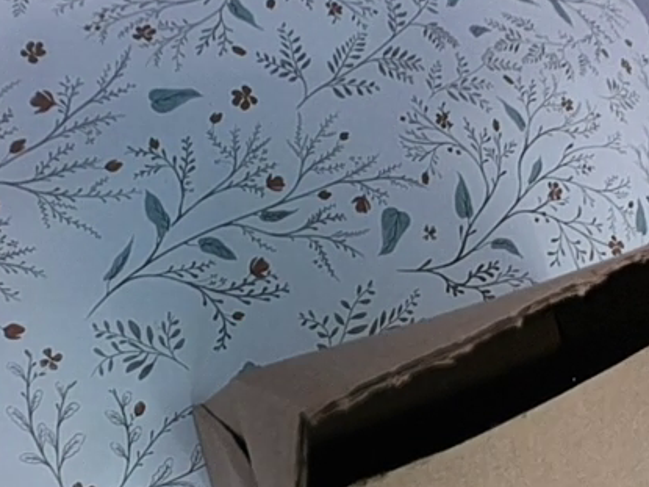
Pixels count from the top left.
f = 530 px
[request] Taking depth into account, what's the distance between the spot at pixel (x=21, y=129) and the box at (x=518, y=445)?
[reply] From the spot at pixel (x=21, y=129) to the box at (x=518, y=445) it is 0.305 meters.
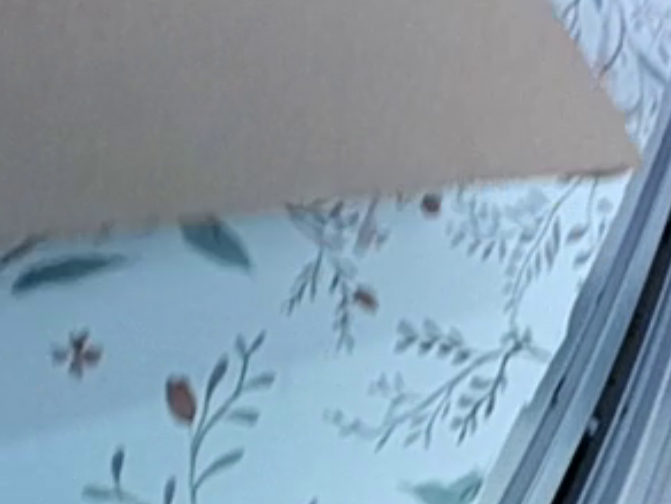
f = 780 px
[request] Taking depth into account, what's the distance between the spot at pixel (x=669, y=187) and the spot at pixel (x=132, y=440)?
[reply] From the spot at pixel (x=669, y=187) to the spot at pixel (x=132, y=440) it is 0.278 meters.
